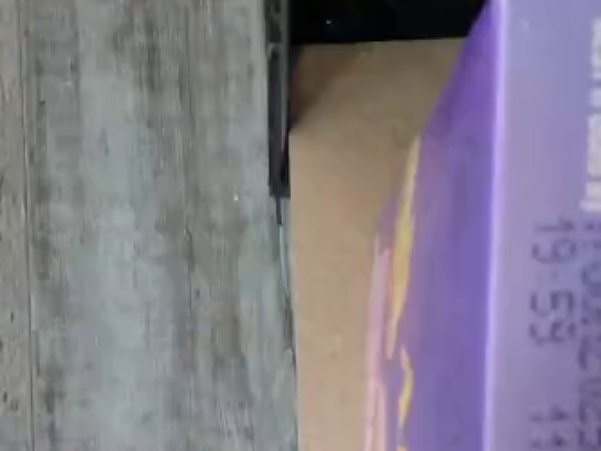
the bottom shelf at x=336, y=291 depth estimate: 304 mm.
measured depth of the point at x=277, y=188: 373 mm.
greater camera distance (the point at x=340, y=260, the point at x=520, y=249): The point at x=340, y=260.
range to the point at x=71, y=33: 388 mm.
